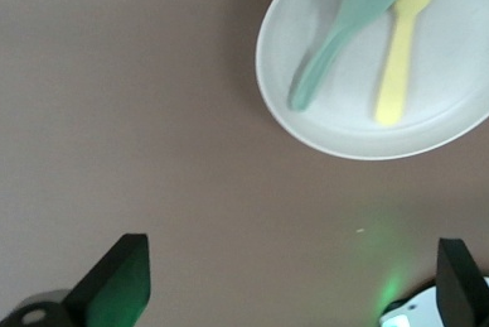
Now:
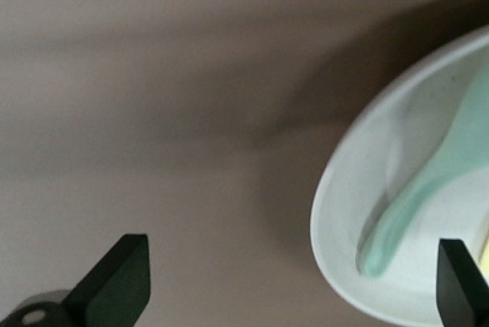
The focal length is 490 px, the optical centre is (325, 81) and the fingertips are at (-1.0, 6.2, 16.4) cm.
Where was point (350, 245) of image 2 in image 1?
[284, 86]
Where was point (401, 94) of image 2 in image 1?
out of view
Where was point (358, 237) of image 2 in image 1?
[290, 83]
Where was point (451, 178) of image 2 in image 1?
[351, 33]
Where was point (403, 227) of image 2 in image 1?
[320, 74]
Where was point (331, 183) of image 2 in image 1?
[270, 30]
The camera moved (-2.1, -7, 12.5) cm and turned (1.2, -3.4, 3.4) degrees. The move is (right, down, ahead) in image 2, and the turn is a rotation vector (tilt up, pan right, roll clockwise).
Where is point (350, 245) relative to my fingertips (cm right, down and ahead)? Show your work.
In image 1: (284, 86)
Lens distortion: small
Without the rotation = (284, 86) rotated by (-1.2, 3.4, -3.4) degrees = (314, 98)
Parallax in y = 98 - 245 = -147 px
Pixels from centre = 98 - 81 = 17 px
Depth = (focal length * move down - pixels from centre * move ahead) / parallax = (490 * (-7) - 17 * 12.5) / (-147) = (-3430 - 212.5) / (-147) = -3642.5 / (-147) = 24.8 cm
Right of the camera = (x - centre x) * depth / focal length = (350 - 325) * 24.8 / 490 = 1.3 cm
Down from the camera = (y - centre y) * depth / focal length = (245 - 81) * 24.8 / 490 = 8.3 cm
From the fingertips = (right, down, depth) - fingertips = (1.3, 8.3, 24.8) - (-1.0, 6.2, 16.4) = (2.3, 2.1, 8.4) cm
Would the fingertips close on that exact spot? no
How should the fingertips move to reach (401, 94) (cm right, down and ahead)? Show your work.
In image 1: out of view, so can't triangulate
Estimated depth: about 18.6 cm
Right of the camera = (x - centre x) * depth / focal length = (401 - 325) * 18.6 / 490 = 2.9 cm
Down from the camera = (y - centre y) * depth / focal length = (94 - 81) * 18.6 / 490 = 0.5 cm
From the fingertips = (right, down, depth) - fingertips = (2.9, 0.5, 18.6) - (-1.0, 6.2, 16.4) = (3.9, -5.7, 2.2) cm
Would the fingertips close on that exact spot? no
